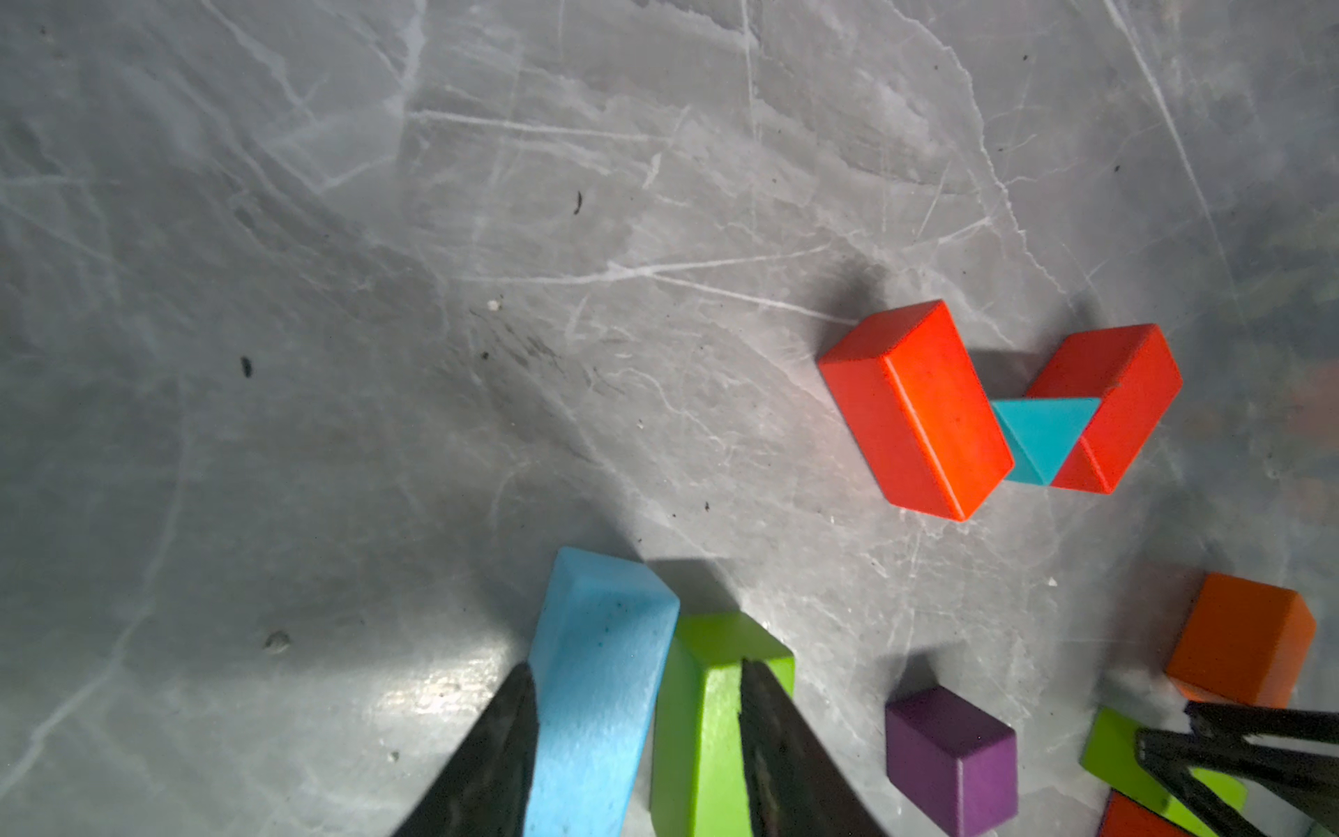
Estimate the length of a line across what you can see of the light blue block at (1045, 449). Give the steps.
Physical size ≈ 2.8 cm
Endpoints: (1045, 398), (1045, 485)
Apparent size = 485 - 398 = 87 px
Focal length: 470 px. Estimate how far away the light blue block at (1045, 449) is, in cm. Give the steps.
Distance from the camera = focal length × physical size / apparent size = 470 × 2.8 / 87 = 15.1 cm
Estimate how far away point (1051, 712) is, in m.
0.210
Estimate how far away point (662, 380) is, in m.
0.143
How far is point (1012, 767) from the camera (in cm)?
15.9
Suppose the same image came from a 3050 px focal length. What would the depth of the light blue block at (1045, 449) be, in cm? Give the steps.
Distance from the camera = focal length × physical size / apparent size = 3050 × 2.8 / 87 = 98.2 cm
